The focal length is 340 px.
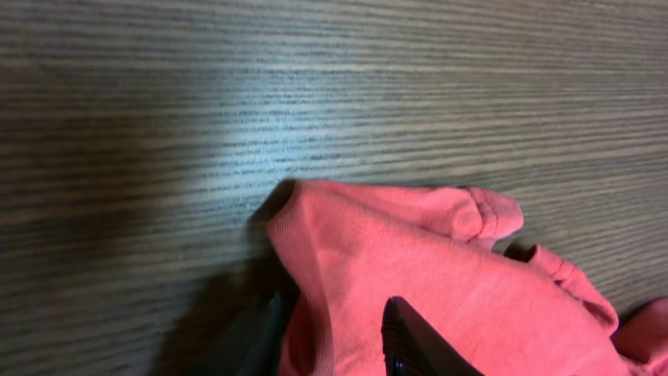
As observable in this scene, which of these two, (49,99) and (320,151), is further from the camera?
(320,151)

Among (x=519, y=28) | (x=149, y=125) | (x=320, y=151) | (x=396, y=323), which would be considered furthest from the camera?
(x=519, y=28)

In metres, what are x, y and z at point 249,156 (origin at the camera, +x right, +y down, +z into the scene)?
(-0.029, -0.011, 0.116)

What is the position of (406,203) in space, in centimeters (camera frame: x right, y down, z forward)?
(2.8, 0.6, 13.4)

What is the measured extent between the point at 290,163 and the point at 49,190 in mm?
71

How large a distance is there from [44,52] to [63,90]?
0.41 inches

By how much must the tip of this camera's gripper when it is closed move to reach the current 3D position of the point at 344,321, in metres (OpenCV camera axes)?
(0.004, 0.011, 0.019)

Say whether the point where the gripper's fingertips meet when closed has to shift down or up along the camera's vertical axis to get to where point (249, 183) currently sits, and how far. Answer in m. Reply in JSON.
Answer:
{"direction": "up", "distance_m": 0.036}

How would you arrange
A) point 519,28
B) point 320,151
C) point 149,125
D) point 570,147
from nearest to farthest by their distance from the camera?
point 149,125 → point 320,151 → point 519,28 → point 570,147

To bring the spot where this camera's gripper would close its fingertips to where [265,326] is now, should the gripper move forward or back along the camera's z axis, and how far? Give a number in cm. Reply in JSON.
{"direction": "back", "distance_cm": 1.9}

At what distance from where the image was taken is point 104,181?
0.330 feet

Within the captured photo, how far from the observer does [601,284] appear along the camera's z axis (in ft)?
0.658

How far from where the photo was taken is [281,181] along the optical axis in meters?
0.121

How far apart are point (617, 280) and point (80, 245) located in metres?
0.274

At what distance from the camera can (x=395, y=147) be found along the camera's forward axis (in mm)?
137

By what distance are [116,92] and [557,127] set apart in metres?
0.193

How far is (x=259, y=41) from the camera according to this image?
0.370ft

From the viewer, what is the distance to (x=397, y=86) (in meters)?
0.134

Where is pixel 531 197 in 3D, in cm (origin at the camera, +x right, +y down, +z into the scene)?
(9.9, 0.4, 17.0)

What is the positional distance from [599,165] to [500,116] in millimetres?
81

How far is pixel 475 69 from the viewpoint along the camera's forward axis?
14.8 centimetres

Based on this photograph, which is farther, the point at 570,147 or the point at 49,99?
the point at 570,147

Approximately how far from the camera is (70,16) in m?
0.093

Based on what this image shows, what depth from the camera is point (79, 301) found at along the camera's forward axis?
101 mm

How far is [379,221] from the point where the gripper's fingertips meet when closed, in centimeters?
3.6

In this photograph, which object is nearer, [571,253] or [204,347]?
[204,347]
